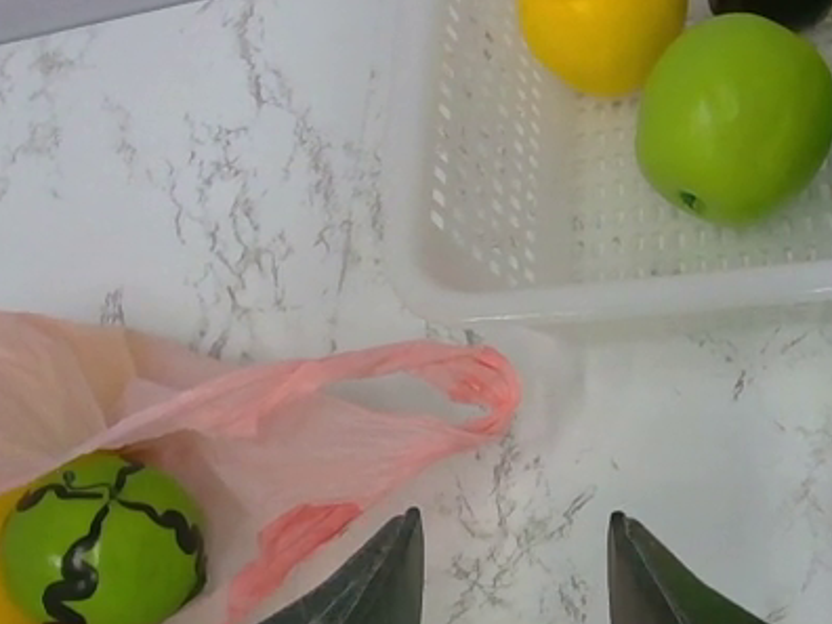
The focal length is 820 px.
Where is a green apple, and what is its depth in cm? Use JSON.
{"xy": [734, 135], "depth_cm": 30.9}
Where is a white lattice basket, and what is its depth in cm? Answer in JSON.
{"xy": [524, 219], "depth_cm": 38.0}
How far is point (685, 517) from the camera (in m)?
0.343
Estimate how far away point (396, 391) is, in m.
0.403
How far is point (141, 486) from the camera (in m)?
0.356
